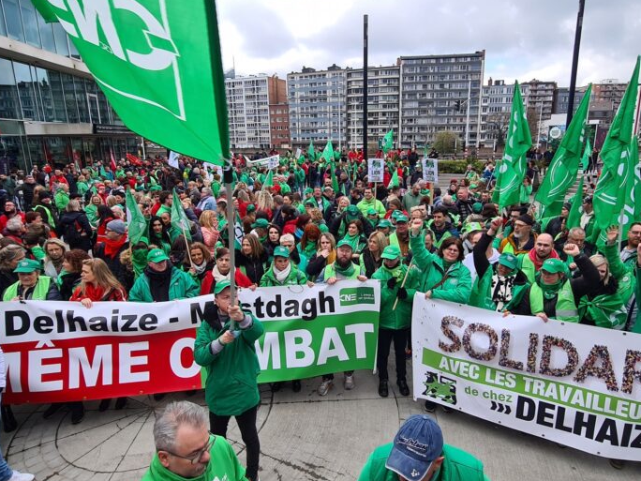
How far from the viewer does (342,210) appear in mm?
8865

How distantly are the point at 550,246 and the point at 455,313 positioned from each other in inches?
51.0

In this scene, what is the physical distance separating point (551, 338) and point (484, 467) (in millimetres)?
1330

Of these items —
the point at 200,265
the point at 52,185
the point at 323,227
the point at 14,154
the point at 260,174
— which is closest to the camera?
the point at 200,265

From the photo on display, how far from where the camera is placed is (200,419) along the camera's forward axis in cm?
205

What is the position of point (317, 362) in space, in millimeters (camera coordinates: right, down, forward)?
(-23, 1419, 5157)

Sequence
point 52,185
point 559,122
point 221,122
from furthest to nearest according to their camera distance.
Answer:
point 559,122 → point 52,185 → point 221,122

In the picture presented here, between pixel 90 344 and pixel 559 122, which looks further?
pixel 559 122

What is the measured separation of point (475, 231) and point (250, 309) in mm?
3336

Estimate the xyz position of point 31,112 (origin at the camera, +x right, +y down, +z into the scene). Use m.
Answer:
(-16.08, -7.19, 25.64)

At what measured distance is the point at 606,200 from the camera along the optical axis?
239 inches

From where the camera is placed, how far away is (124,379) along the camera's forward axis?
489 centimetres

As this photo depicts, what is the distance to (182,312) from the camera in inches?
192

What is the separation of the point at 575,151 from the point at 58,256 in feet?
26.7

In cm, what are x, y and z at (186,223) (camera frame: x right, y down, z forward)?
(-203, -26, 685)

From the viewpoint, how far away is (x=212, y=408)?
3.53 metres

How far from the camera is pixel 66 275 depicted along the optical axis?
551cm

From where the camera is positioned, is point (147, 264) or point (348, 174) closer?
point (147, 264)

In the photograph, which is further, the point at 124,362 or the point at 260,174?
the point at 260,174

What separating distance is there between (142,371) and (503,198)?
23.3ft

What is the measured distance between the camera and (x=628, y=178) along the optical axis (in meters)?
5.96

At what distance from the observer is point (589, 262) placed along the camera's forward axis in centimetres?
389

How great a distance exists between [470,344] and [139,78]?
3.67 m
